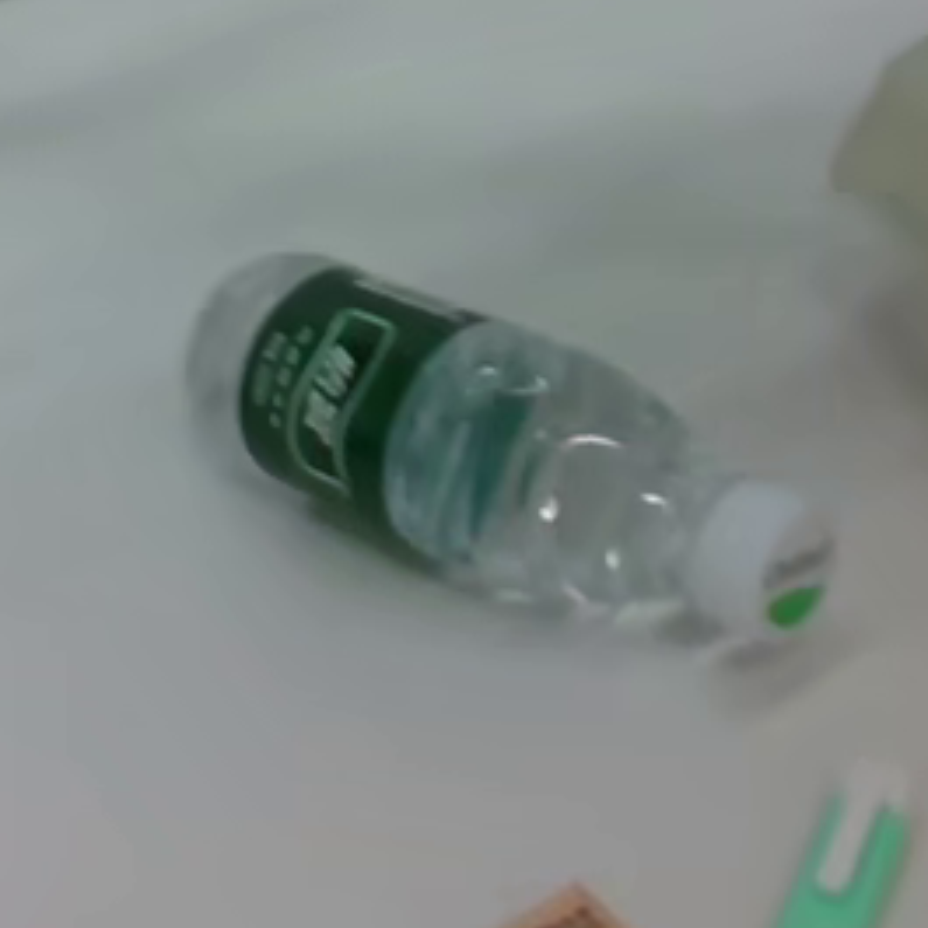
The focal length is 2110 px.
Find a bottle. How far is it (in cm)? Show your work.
Location: (502, 467)
Opposite edges: (456, 585), (559, 344)
Span in pixels = √((559 − 456)² + (585 − 344)²) = 262 px
Real span ≈ 6.3 cm
Distance = focal length × real span / span in pixels = 2110 × 6.3 / 262 = 50.7 cm
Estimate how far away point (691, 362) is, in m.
0.593
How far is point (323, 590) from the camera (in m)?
0.526
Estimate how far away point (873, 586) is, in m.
0.493
